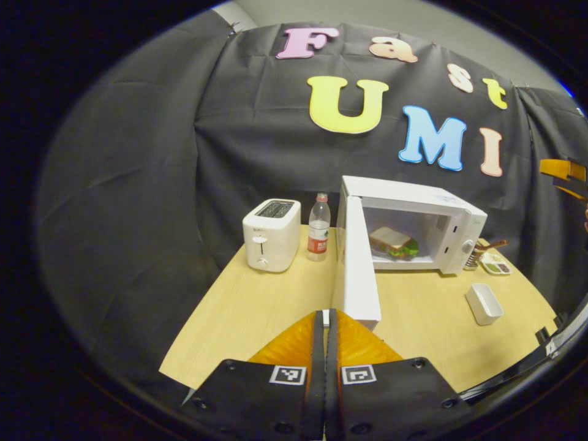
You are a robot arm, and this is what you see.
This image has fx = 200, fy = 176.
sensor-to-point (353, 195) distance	0.471 metres
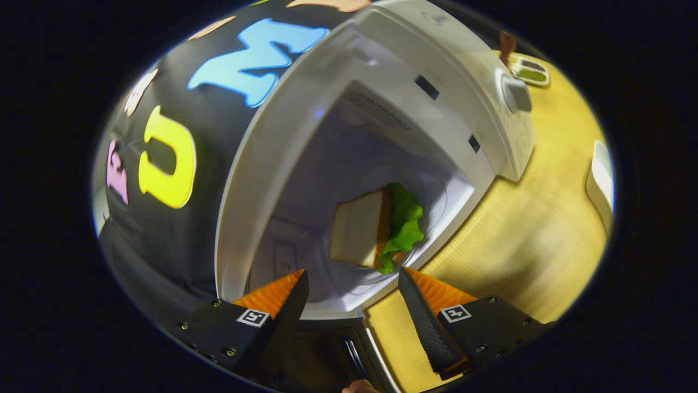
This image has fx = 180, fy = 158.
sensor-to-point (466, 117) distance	0.096 metres
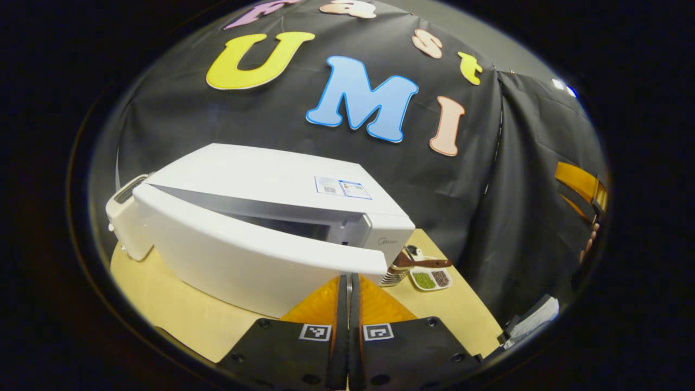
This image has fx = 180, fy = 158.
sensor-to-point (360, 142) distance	0.559 metres
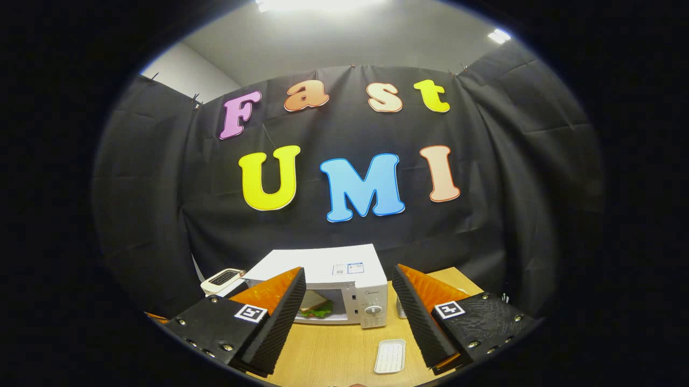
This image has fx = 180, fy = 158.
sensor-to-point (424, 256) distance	0.719 metres
